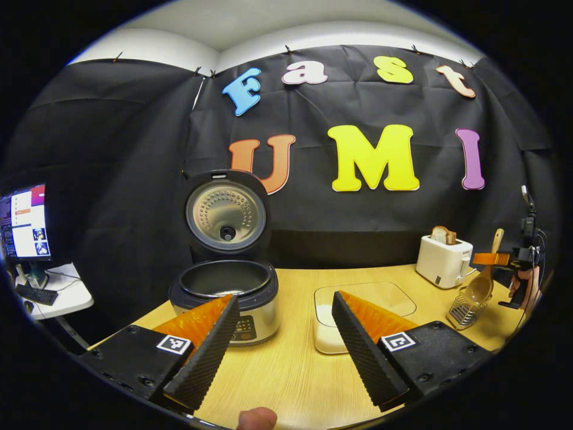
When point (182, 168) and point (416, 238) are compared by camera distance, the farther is point (182, 168).
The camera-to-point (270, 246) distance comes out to 777 millimeters.
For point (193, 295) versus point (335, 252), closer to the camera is point (193, 295).
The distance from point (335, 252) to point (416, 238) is 337 millimeters.
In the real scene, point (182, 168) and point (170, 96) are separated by 519 millimeters, point to point.
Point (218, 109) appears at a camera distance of 855 millimeters.
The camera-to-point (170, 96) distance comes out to 707 millimeters.
